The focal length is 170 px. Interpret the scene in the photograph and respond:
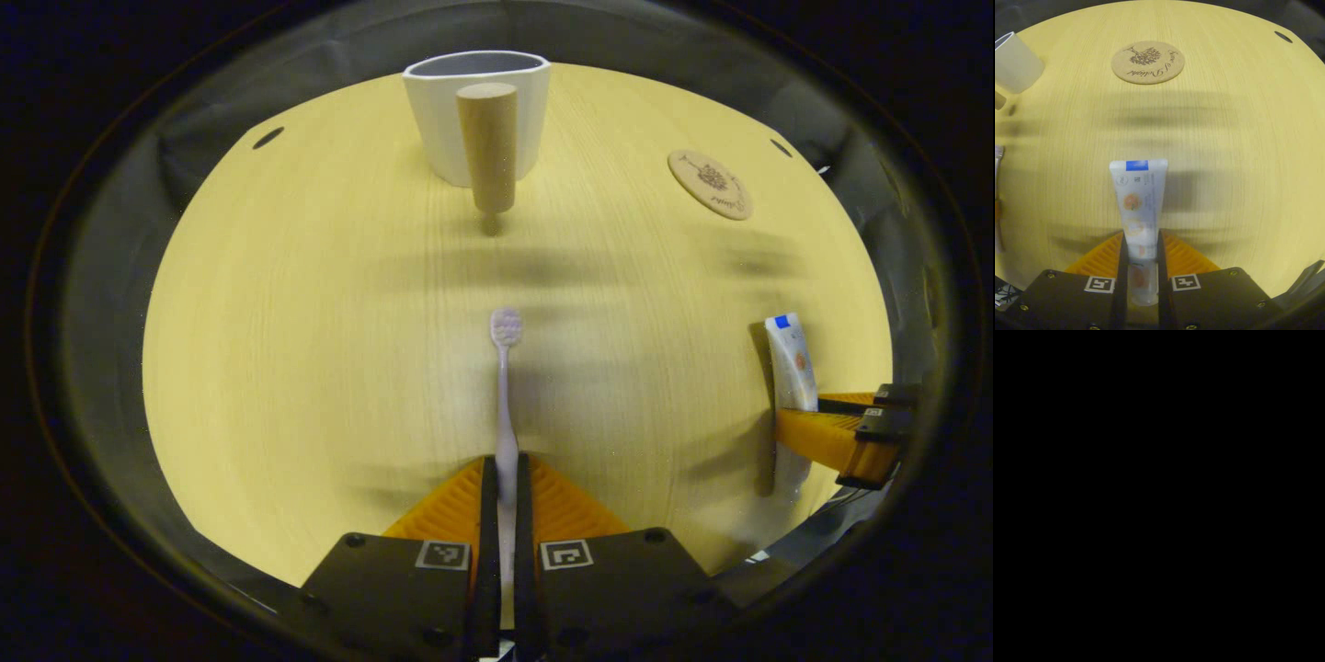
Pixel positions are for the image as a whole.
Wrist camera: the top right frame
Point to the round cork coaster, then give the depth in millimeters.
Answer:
(1147,62), 162 millimeters

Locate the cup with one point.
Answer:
(1006, 63)

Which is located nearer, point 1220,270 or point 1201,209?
point 1220,270

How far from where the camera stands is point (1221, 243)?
13.9 cm

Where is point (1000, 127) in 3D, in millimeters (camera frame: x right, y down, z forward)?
(-228, -61, 155)

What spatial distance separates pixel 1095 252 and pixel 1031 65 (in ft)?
0.862

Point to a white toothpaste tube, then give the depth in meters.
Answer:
[1138, 198], 0.110 meters

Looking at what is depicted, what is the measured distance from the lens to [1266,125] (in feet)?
0.514

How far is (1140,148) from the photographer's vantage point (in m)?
0.152

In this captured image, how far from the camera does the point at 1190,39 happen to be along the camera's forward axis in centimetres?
17.7

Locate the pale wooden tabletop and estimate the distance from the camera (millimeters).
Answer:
(1251,150), 152 millimeters

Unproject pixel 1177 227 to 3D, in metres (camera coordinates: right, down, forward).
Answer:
(0.017, 0.063, 0.142)

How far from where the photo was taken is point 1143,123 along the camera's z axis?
0.511 feet

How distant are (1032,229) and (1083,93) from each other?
0.187 meters

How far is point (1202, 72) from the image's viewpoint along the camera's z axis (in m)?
0.166

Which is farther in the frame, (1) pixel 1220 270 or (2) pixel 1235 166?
(2) pixel 1235 166

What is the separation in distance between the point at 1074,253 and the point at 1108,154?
0.124 m

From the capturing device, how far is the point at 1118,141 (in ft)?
0.501

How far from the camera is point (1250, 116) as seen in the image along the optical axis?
0.518 ft

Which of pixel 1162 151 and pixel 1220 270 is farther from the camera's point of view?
pixel 1162 151

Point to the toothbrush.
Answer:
(996, 187)

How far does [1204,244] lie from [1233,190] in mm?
63
